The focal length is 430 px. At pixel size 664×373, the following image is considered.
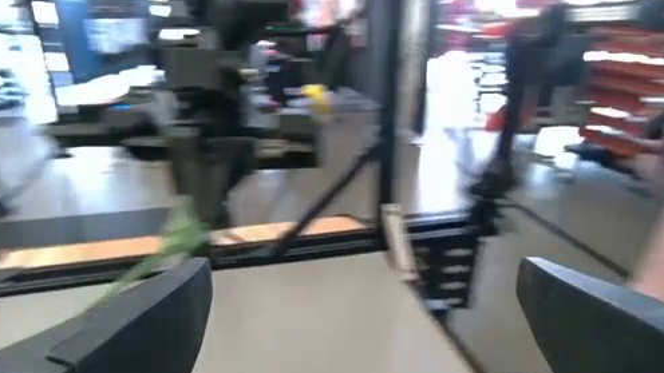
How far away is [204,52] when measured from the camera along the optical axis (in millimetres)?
327

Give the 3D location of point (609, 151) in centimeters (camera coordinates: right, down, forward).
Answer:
(222.0, -27.5, 349.2)

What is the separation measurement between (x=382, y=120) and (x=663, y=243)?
5.966 ft

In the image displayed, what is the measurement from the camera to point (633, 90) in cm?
325.2

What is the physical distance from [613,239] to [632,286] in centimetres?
59.2

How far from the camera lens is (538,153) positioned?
3.74 metres

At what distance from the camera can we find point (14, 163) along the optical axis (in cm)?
358.8

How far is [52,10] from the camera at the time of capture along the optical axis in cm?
111.5

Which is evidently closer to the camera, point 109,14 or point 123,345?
point 123,345

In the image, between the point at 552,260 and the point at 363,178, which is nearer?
the point at 363,178

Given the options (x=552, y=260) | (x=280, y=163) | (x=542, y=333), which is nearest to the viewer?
(x=542, y=333)

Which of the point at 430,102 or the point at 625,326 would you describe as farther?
the point at 430,102

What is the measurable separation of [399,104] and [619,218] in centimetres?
277.4

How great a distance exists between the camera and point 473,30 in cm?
431.3

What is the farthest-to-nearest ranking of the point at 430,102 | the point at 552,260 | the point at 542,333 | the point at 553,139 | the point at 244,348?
the point at 430,102 → the point at 553,139 → the point at 552,260 → the point at 244,348 → the point at 542,333

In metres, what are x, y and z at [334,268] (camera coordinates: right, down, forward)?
(0.004, 0.158, 0.829)

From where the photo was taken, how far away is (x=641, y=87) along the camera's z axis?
3213 millimetres

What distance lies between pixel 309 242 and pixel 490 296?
4.967ft

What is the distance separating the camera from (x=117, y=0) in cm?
138.8

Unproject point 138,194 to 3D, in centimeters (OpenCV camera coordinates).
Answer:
(-146.5, 6.3, 325.8)

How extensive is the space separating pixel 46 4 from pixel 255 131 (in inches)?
43.99

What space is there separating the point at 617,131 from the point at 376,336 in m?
3.56

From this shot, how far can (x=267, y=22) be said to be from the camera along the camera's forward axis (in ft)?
1.19
